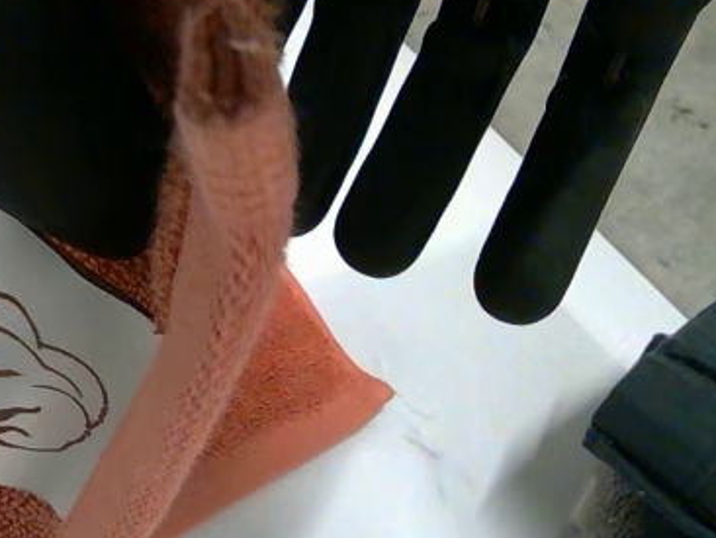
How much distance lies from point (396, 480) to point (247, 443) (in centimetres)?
6.6

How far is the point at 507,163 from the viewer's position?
0.561m

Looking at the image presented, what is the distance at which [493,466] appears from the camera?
33.2 centimetres

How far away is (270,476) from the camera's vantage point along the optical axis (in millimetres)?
257

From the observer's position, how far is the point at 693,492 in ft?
0.786

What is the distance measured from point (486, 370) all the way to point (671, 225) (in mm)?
314

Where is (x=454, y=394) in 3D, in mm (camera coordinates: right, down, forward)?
(42, 56, 348)

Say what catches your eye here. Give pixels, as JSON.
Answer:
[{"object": "white label", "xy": [4, 372]}]

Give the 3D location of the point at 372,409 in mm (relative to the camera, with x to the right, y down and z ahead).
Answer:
(5, 56, 306)

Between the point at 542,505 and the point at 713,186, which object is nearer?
the point at 542,505

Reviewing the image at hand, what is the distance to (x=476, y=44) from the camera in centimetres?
13.1

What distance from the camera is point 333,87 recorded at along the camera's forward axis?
0.135 meters

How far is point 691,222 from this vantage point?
612mm

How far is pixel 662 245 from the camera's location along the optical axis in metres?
0.626

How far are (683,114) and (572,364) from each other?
0.260 m

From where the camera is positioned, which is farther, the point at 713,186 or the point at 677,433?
the point at 713,186

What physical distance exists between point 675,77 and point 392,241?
1.697ft
